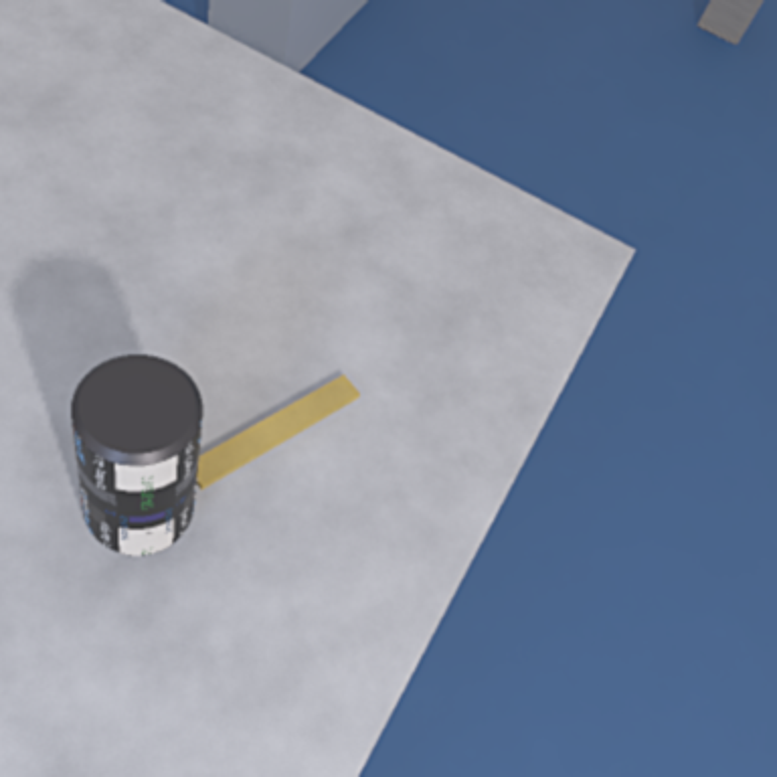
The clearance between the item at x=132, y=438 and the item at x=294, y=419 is 4 mm.
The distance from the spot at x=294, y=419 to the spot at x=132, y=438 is 172 mm.
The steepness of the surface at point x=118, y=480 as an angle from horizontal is 90°.
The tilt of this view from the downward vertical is 34°.
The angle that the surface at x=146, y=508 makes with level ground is 90°.
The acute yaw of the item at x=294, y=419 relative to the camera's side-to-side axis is 39°.
